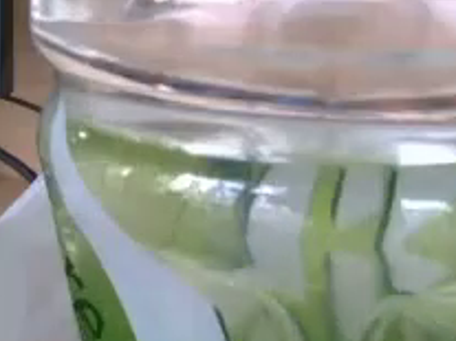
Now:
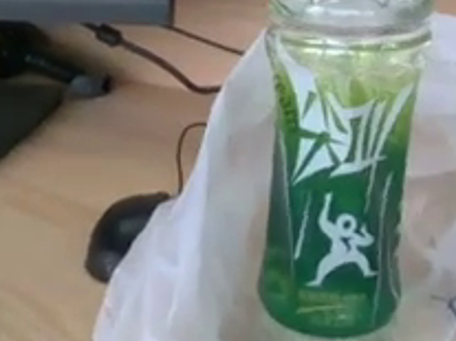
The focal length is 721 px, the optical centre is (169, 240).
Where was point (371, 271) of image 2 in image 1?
out of view
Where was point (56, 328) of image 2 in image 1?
out of view
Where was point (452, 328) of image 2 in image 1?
out of view
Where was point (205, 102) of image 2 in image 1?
hidden
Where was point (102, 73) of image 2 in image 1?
out of view
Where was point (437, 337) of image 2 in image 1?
out of view
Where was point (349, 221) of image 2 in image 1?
out of view
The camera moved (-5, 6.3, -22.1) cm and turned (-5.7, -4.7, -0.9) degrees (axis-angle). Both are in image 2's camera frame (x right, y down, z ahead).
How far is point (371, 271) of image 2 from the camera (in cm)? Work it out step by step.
In image 1: out of view, so can't triangulate
Estimated depth ≈ 32.7 cm
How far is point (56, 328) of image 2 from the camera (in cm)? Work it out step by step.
In image 1: out of view, so can't triangulate
Estimated depth ≈ 41.2 cm
